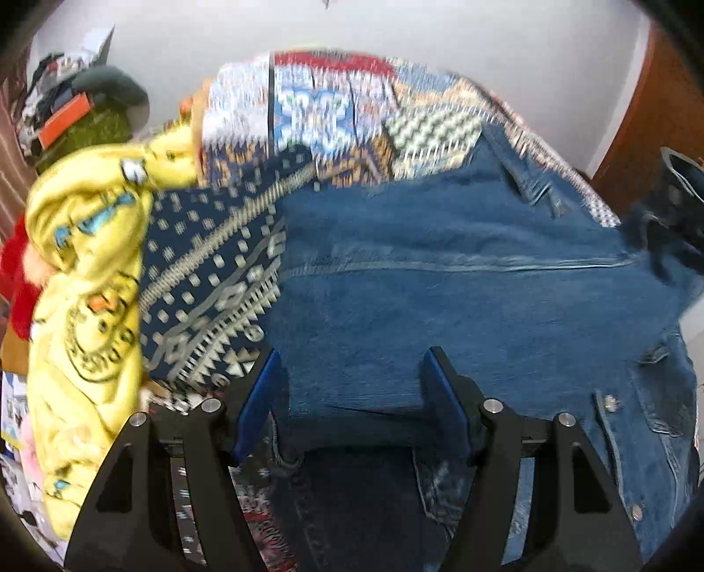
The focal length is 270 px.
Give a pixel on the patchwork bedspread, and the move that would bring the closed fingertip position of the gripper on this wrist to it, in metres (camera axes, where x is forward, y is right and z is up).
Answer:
(334, 114), offset (0.226, -0.028, 0.297)

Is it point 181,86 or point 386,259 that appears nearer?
point 386,259

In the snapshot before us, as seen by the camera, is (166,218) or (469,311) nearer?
(469,311)

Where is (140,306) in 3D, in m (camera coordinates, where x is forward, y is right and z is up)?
(0.174, -0.177, -0.018)

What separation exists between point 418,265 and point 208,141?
1.041 feet

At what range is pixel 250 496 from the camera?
118mm

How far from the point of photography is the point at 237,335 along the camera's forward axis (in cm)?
16.2

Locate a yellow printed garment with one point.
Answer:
[88,273]

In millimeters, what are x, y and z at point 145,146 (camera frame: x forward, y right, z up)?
(263, -296, 198)

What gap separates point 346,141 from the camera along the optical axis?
0.357m

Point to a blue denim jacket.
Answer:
(462,281)

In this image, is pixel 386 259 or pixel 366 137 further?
pixel 366 137

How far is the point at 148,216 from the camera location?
0.724ft

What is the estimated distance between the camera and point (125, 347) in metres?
0.172

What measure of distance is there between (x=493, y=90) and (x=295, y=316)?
1560 millimetres

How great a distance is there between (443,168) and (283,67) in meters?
0.325

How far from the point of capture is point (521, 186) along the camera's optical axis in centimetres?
21.4

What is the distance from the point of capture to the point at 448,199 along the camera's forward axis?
0.685 feet

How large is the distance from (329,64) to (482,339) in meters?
0.503

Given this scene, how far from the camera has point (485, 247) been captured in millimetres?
181
